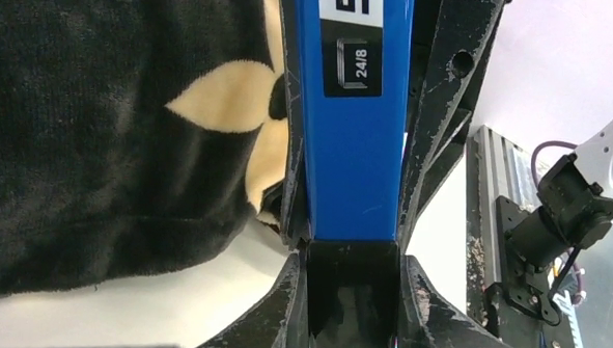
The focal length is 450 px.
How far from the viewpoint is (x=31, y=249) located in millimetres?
260

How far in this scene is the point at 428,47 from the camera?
16.3 centimetres

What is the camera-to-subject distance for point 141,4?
0.241 m

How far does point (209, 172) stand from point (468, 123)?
16.9 cm

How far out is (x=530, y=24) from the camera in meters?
0.680

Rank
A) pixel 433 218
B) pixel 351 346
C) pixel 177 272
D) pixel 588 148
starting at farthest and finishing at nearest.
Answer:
pixel 433 218 → pixel 588 148 → pixel 177 272 → pixel 351 346

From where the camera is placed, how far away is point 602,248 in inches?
26.33

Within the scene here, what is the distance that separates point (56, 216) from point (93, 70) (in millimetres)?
85

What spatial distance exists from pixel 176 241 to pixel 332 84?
0.736ft

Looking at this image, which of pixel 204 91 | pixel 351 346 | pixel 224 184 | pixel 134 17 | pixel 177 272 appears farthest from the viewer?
pixel 177 272

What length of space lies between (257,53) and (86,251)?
15.7 cm

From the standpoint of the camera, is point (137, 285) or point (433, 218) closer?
point (137, 285)

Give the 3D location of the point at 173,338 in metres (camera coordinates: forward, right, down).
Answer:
(0.308, -0.089, 0.111)

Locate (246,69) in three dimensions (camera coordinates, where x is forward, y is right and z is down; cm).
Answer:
(29.1, -3.6, -6.5)

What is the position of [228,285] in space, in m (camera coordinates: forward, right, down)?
(0.354, -0.059, 0.087)

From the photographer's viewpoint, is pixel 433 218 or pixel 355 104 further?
pixel 433 218

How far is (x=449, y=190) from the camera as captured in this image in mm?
596

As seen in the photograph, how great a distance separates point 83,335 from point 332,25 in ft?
0.892

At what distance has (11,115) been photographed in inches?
8.41

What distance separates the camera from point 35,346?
275mm

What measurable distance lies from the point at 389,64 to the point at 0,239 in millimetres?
231

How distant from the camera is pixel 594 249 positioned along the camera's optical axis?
2.154 feet

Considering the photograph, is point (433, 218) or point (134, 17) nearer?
point (134, 17)
